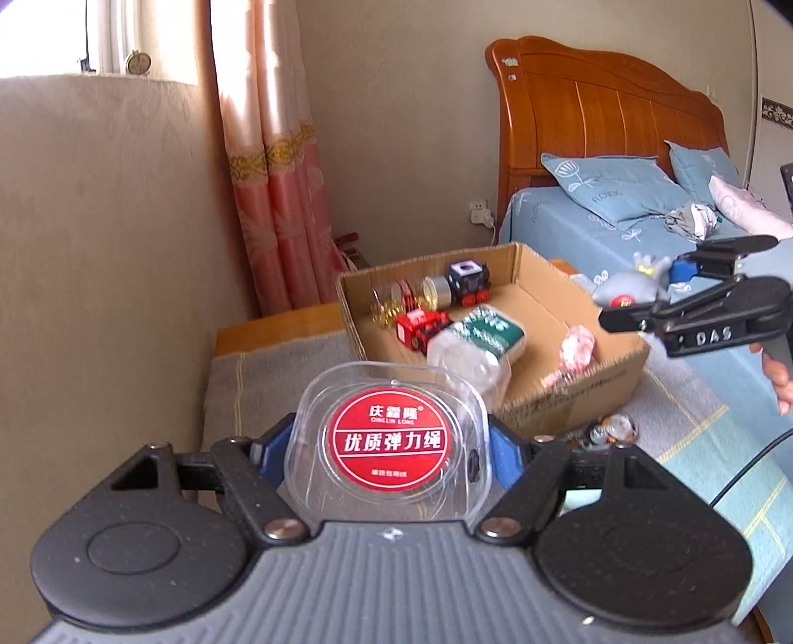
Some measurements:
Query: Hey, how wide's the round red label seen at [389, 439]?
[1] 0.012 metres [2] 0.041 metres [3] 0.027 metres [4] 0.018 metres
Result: 2
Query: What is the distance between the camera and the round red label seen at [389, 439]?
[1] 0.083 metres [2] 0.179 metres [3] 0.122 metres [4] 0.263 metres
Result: 3
